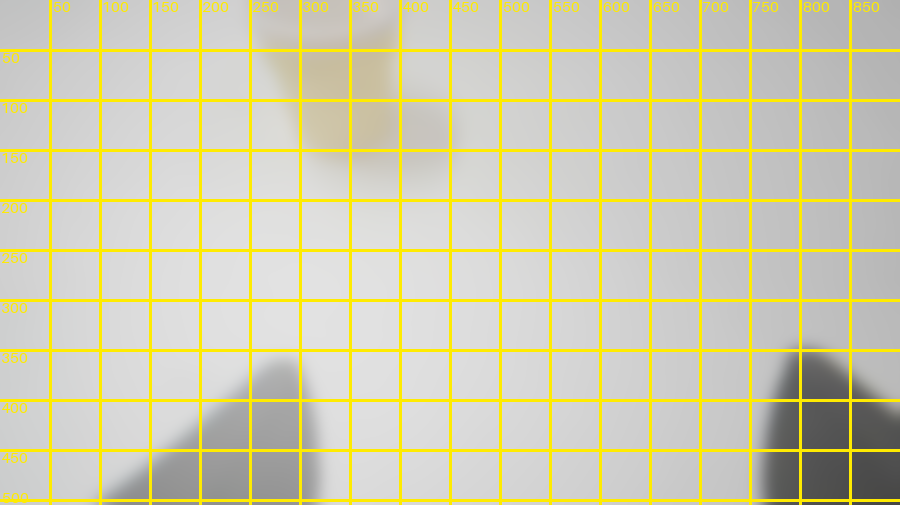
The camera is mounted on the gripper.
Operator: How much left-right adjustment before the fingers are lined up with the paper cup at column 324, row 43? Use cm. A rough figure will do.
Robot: 9 to the left
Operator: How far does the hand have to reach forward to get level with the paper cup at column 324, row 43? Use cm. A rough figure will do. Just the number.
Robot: 28
